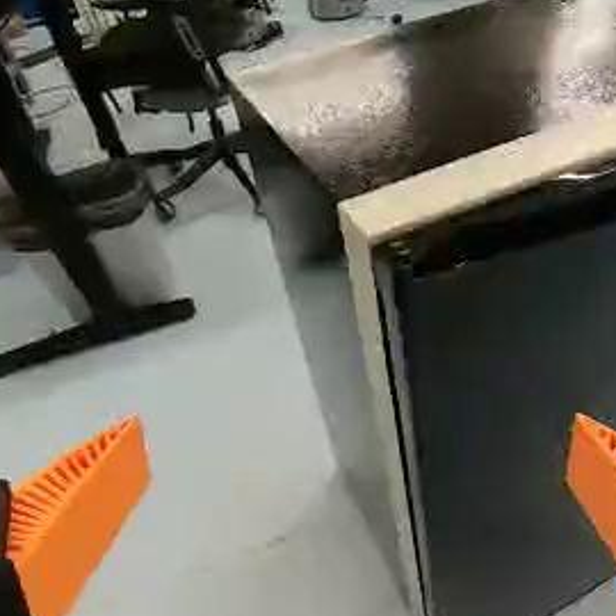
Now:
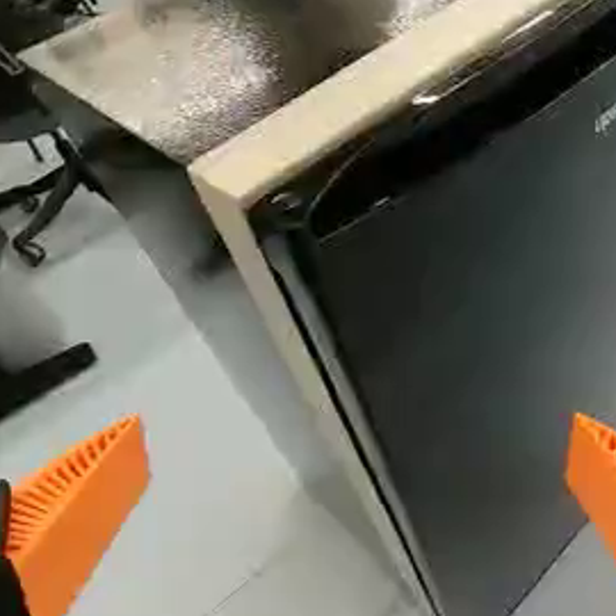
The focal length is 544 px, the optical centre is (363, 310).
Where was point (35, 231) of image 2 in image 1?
[174, 192]
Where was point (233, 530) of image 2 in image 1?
[271, 496]
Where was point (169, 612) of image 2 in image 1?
[199, 547]
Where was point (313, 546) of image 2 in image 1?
[335, 532]
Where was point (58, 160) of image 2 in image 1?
[207, 135]
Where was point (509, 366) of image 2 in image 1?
[543, 414]
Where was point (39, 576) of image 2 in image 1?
on the gripper
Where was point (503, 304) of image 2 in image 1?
[548, 361]
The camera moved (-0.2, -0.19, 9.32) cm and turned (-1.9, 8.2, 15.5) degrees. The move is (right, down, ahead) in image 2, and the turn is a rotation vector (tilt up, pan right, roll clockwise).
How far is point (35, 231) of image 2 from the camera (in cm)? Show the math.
Same point in image 1: (174, 192)
Lens distortion: small
Without the rotation = (174, 192) rotated by (1.9, -8.2, -15.5) degrees = (51, 235)
Disparity in x = 51 − 35 = 16 px
Pixels from centre = 51 − 363 = -312 px
Depth = (focal length × move right − pixels from centre × move ahead) ÷ disparity = (544 × (-0.2) − (-312) × 9.32) ÷ 16 = (-108.8 − (-2907.84)) ÷ 16 = 2799.04 ÷ 16 = 174.9 cm
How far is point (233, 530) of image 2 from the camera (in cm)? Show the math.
Same point in image 1: (271, 496)
Lens distortion: small
Without the rotation = (271, 496) rotated by (1.9, -8.2, -15.5) degrees = (243, 510)
Disparity in y = 510 − 530 = -20 px
Pixels from centre = 510 − 310 = 200 px
Depth = (focal length × move down − pixels from centre × move ahead) ÷ disparity = (544 × (-0.19) − 200 × 9.32) ÷ (-20) = (-103.36 − 1864) ÷ (-20) = -1967.36 ÷ (-20) = 98.4 cm
